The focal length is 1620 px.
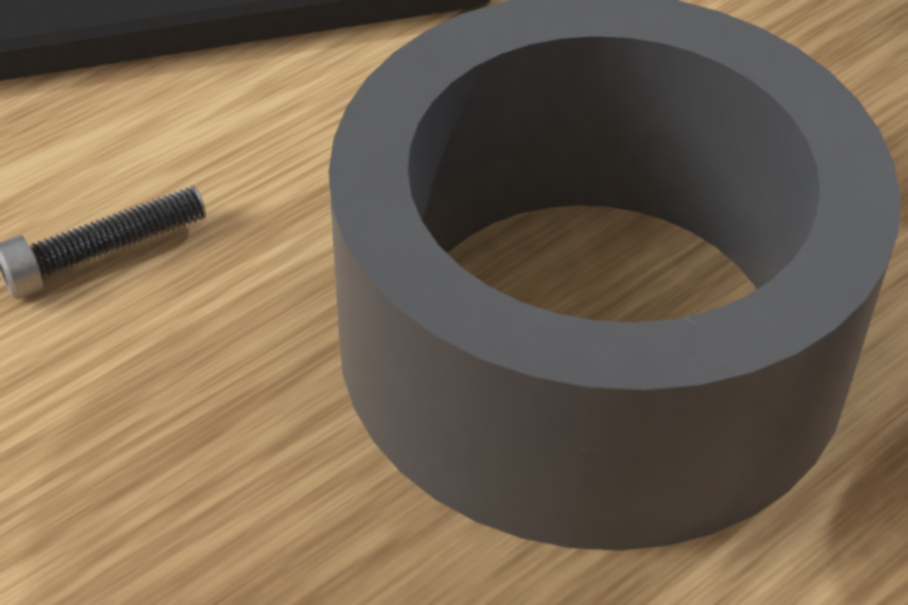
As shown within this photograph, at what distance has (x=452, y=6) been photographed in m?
0.402

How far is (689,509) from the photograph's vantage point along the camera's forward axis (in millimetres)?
294

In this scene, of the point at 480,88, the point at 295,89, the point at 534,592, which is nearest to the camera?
the point at 534,592

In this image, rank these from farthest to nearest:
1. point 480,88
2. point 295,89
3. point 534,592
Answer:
point 295,89
point 480,88
point 534,592

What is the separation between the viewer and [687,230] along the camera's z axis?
0.356m

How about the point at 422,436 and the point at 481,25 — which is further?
the point at 481,25

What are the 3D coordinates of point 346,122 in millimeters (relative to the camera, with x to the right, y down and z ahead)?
(-20, -34, 307)

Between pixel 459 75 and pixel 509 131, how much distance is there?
0.026 metres

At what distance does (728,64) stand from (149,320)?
5.08 inches

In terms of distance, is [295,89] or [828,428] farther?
[295,89]

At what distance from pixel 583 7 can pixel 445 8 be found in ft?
0.255

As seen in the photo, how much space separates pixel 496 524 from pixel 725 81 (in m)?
0.099

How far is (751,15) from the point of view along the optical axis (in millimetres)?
406

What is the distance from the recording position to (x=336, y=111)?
0.381 metres

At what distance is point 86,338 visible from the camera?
13.13 inches

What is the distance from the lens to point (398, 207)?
29.2 centimetres

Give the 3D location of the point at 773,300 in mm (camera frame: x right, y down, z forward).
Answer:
(55, 0, 278)

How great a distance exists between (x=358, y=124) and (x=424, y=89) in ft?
0.052

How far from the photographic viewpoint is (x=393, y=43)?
39.8 centimetres

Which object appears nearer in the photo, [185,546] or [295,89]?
[185,546]

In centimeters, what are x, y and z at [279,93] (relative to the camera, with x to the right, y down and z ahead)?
(-4.1, -5.0, 38.5)

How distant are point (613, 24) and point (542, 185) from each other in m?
0.043

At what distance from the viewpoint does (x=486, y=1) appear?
40.5cm
